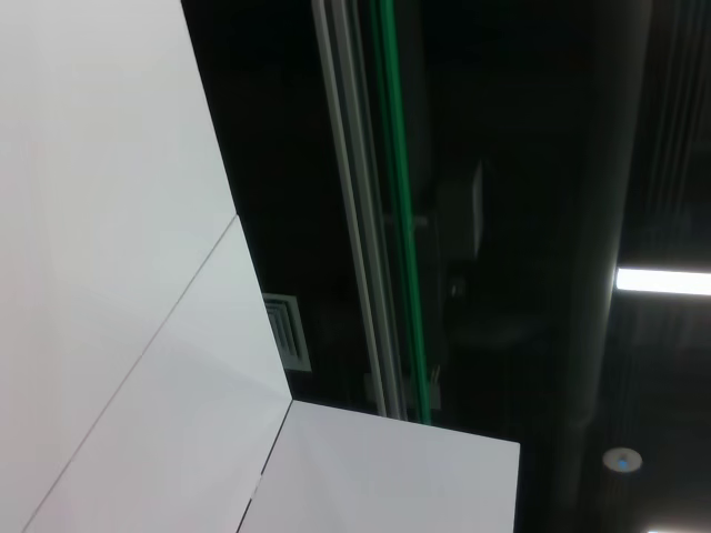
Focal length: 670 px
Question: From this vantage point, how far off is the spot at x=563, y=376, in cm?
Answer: Estimated at 325.6 cm.

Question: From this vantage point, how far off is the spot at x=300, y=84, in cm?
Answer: Estimated at 245.2 cm.

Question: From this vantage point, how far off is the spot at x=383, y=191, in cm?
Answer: Estimated at 277.5 cm.

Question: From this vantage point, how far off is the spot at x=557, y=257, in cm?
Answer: Estimated at 279.2 cm.

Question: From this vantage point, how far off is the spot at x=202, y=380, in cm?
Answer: Estimated at 89.6 cm.

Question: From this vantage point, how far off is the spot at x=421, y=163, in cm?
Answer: Estimated at 265.4 cm.

